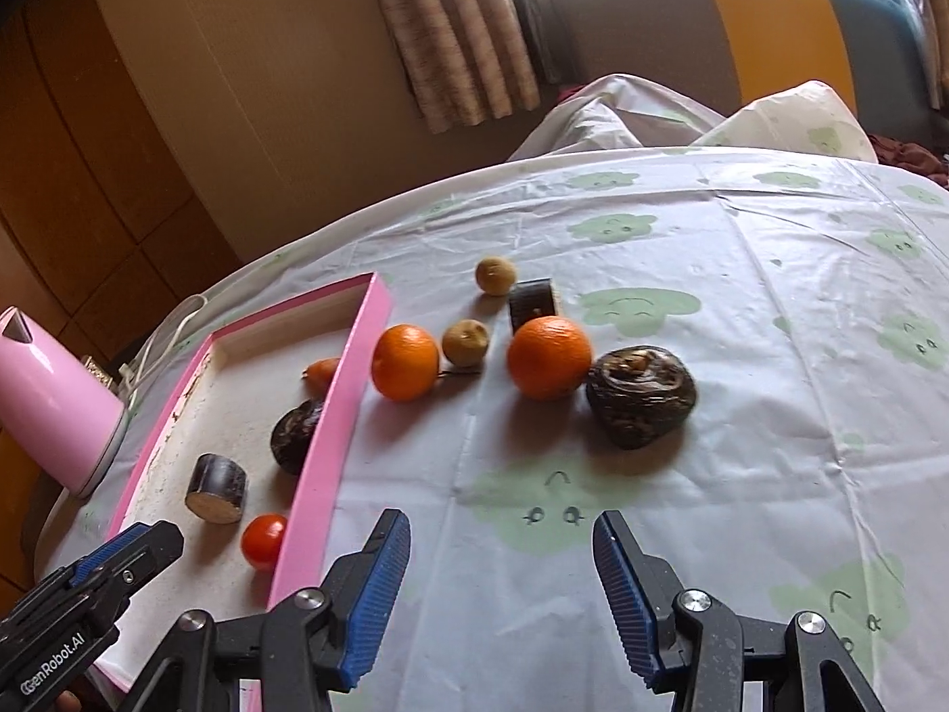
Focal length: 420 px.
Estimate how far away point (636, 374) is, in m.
0.160
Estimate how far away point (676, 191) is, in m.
0.293
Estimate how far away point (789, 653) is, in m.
0.059
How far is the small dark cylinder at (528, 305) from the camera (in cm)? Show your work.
True size ~ 2.4 cm
Edges: (509, 310), (555, 300)
Size in pixels = sqrt((555 - 509)**2 + (310 - 300)**2) = 47 px
Distance from the camera = focal length * true size / size in pixels = 420 * 2.4 / 47 = 21.4 cm
